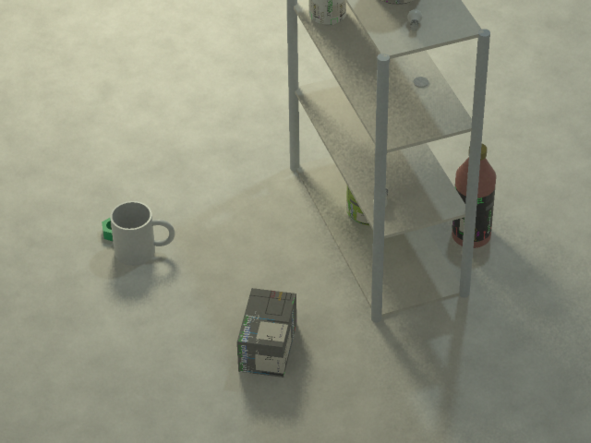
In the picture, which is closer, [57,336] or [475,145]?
[475,145]

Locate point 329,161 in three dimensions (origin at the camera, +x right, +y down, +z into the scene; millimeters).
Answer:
(61, -109, 3207)

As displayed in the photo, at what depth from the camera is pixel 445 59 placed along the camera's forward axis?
3.42 meters

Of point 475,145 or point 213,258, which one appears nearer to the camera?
point 475,145

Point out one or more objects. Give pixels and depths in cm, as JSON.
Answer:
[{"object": "mug", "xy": [136, 233], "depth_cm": 298.1}]

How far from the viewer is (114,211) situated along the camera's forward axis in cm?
300.9

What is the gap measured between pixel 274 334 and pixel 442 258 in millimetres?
369

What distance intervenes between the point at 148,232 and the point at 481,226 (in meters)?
0.56

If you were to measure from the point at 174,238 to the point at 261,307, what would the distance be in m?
0.29

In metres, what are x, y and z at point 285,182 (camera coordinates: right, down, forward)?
(-0.017, -0.070, 3.177)

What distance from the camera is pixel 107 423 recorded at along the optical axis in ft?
9.14

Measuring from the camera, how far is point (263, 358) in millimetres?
2825

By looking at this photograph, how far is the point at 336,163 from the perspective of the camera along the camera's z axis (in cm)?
293.3

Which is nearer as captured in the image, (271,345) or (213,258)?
(271,345)

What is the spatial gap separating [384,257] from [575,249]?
0.33m

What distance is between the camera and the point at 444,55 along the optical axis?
11.243ft

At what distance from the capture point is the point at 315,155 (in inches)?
127.06

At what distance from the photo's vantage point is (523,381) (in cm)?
283.7
